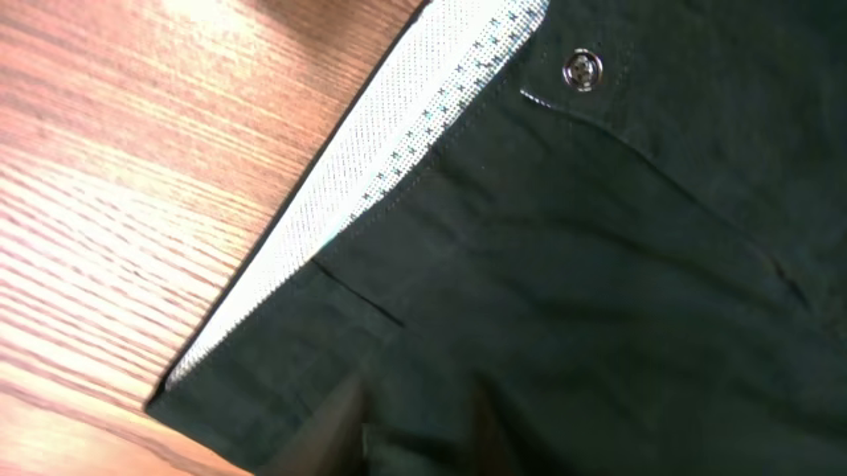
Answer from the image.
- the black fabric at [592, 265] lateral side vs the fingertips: Right.
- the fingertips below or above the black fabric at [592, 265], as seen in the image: Below.
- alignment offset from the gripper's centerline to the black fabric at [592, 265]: 76 millimeters to the right / 23 millimeters down.
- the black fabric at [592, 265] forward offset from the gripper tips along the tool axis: 97 millimeters.
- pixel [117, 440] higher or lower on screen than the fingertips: Lower.
